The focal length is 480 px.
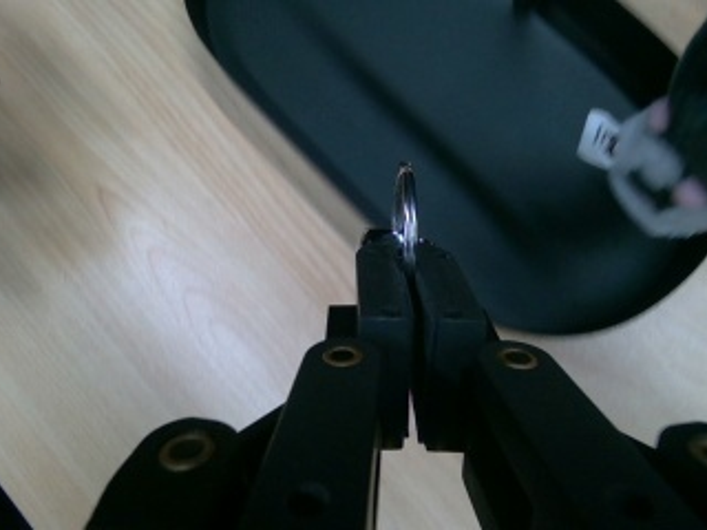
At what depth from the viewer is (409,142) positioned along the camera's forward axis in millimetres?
248

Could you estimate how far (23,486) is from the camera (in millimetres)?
248

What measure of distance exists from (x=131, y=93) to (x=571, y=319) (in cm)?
26.2

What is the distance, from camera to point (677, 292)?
229 millimetres

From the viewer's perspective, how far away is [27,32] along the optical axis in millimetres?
277

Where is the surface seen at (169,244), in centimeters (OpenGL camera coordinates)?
(-9.8, 1.1, -25.6)

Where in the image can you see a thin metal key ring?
[403,217]

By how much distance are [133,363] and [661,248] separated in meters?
0.272

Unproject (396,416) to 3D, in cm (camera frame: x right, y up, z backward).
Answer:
(0.7, -2.5, -8.0)

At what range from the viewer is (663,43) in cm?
22.5

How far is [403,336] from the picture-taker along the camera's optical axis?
7.9 centimetres

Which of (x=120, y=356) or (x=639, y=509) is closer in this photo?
(x=639, y=509)

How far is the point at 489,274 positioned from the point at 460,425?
16.7 centimetres

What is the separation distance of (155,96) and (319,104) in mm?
92

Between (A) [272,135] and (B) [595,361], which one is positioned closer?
(B) [595,361]

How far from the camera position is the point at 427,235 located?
0.243 metres

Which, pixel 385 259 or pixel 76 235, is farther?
pixel 76 235

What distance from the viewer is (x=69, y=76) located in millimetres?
272
